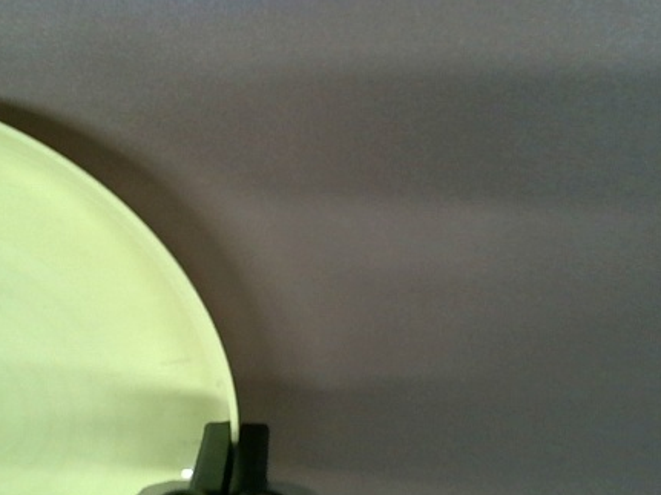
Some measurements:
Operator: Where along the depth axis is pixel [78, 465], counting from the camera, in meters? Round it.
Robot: Around 0.17 meters.
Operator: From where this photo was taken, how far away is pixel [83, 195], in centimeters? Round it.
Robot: The camera is 14 centimeters from pixel [83, 195].
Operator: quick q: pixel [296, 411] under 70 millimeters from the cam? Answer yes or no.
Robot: No
